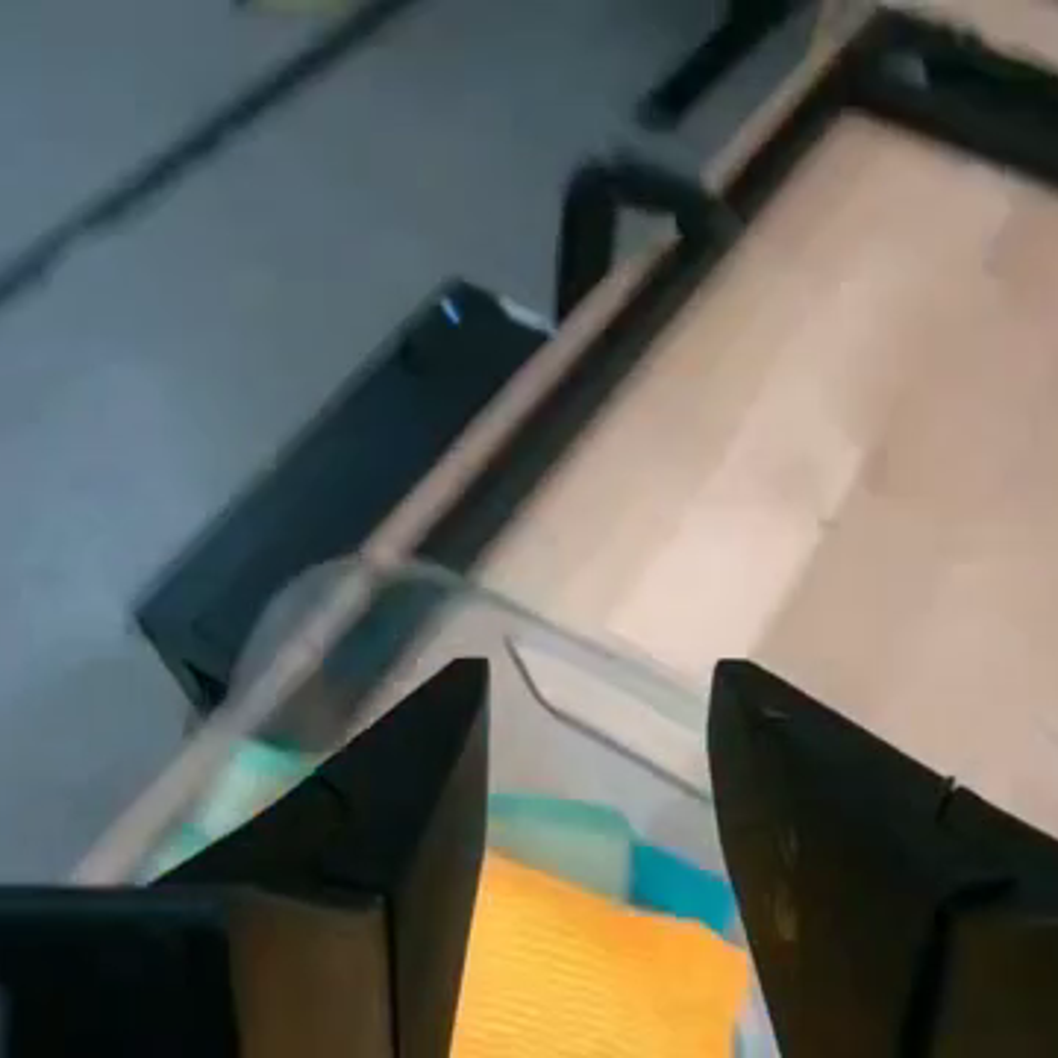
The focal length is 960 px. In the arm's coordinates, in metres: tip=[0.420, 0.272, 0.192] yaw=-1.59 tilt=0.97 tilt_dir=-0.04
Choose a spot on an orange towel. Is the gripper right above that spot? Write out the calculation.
Orange towel: at (571, 956)
Going straight down, the gripper lands at: (560, 917)
Gap right in the image ≈ 0.001 m
Gap up in the image ≈ -0.007 m
Image right, in the arm's axes = (cos(yaw), sin(yaw)) = (cos(-1.59), sin(-1.59)) = (-0.019, -1.000)
Image up, in the arm's axes = (-sin(yaw), cos(yaw)) = (1.000, -0.019)
Move = gap right · image right + gap up · image up = 0.001 · (-0.019, -1.000) + (-0.007) · (1.000, -0.019) = (-0.007, -0.001) m
Target = tip + move = (0.420, 0.272) + (-0.007, -0.001) = (0.413, 0.271) m
Distance to move = √((-0.007)² + (-0.001)²) = 0.007 m
Lined up (within 0.02 m)? 0.007 < 0.02, so yes
